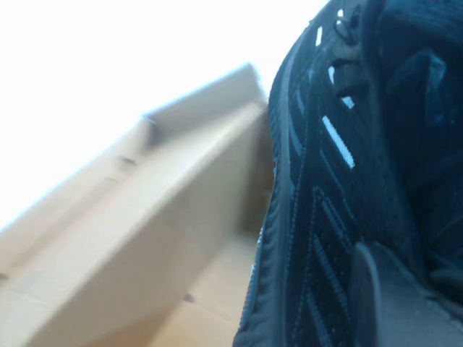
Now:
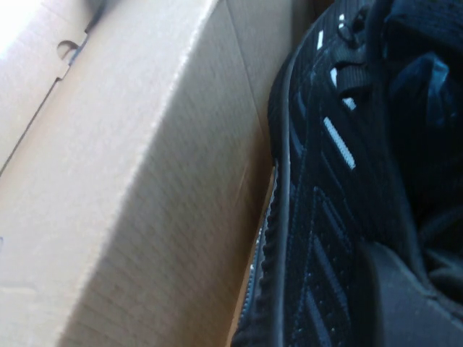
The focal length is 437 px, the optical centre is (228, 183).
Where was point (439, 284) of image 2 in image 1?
on the gripper
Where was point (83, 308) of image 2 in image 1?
[63, 313]
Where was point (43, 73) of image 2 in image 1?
[103, 174]
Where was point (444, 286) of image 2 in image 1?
on the gripper
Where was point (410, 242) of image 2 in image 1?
on the gripper
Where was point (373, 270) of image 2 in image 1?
on the gripper
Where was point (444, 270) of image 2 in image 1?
on the gripper
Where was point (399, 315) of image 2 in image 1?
on the gripper
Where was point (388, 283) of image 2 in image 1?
on the gripper
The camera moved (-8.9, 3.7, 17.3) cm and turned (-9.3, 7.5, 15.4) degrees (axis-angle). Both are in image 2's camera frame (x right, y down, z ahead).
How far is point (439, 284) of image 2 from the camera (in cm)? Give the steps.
In image 1: it moves with the camera, so can't triangulate
Depth by eye ≈ 10.1 cm
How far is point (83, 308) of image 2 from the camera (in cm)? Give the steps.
In image 1: (63, 313)
Lens distortion: small
With the camera's turn undone = (63, 313) rotated by (9.3, -7.5, -15.4) degrees = (36, 291)
Disparity in x = 36 - 83 = -47 px
Pixels from centre = 36 - 228 = -192 px
Depth = (focal length * move right - pixels from centre * move ahead) / disparity = (437 * (-8.9) - (-192) * 17.3) / (-47) = (-3889.3 - (-3321.6)) / (-47) = -567.7 / (-47) = 12.1 cm
